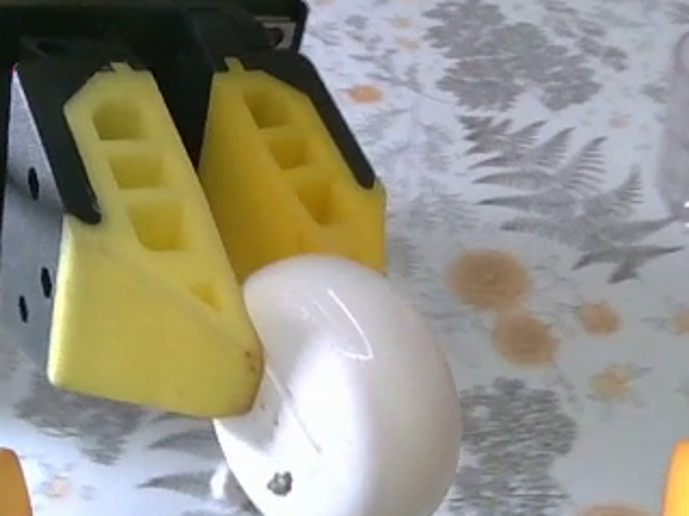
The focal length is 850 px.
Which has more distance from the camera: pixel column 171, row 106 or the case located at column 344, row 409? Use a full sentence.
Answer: Of the case located at column 344, row 409 and pixel column 171, row 106, the one farther from the camera is pixel column 171, row 106.
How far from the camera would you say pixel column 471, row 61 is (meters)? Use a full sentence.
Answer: The estimated depth of pixel column 471, row 61 from the camera is 0.576 meters.
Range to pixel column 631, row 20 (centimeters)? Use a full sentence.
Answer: The camera is separated from pixel column 631, row 20 by 60.6 centimeters.
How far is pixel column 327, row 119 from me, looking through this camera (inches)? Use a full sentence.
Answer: Relative to the camera, pixel column 327, row 119 sits at a depth of 6.9 inches.
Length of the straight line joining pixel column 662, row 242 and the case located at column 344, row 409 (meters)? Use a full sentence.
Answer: The vector from pixel column 662, row 242 to the case located at column 344, row 409 has a length of 0.367 meters.
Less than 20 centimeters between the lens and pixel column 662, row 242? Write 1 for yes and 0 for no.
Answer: 0
